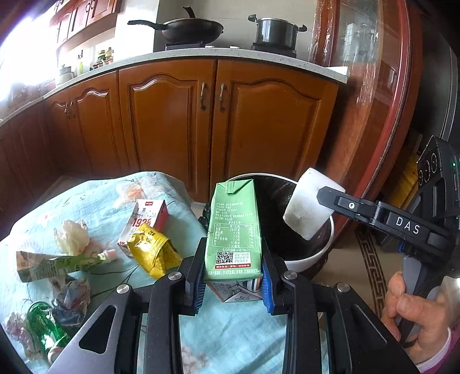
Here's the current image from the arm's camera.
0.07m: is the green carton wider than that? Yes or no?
No.
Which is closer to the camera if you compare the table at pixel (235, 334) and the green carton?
The green carton.
